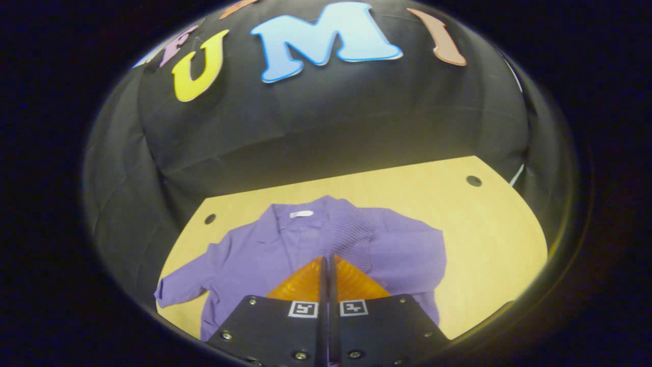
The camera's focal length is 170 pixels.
**Is pixel 214,219 less than 0.71m from the camera?
A. No B. Yes**
B

**What distance separates the black cloth wall at 326,122 from the camera?
A. 0.400m B. 0.254m**
A

**Measure pixel 296,217 to pixel 220,231, straight line.
A. 0.245m B. 0.478m**
A

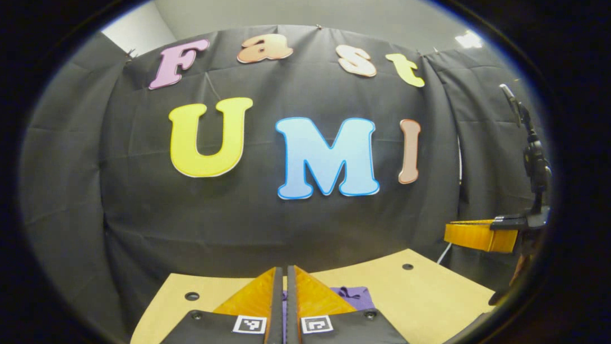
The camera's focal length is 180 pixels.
**Is pixel 351,60 less than 0.4m from the camera?
A. No B. Yes**
A

**What distance separates pixel 180,205 from the camera?
A. 0.348m B. 0.214m C. 0.567m D. 0.924m**
C

**Measure pixel 351,60 to pixel 319,165, straight line.
A. 1.198m B. 0.349m C. 0.646m D. 2.221m**
C

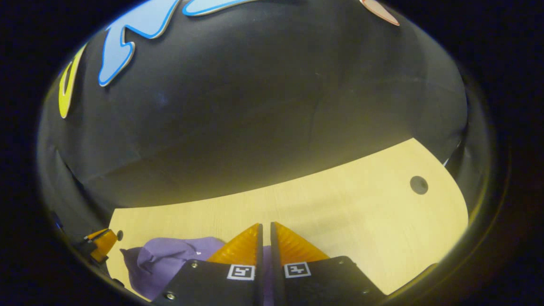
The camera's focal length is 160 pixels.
**Is pixel 280,230 less than 0.071m from the camera?
A. Yes B. No**
B

**What distance separates pixel 261,53 from the camera?
A. 0.283m B. 0.150m**
B

**Measure pixel 198,54 to pixel 183,65, straight line.**
0.026m

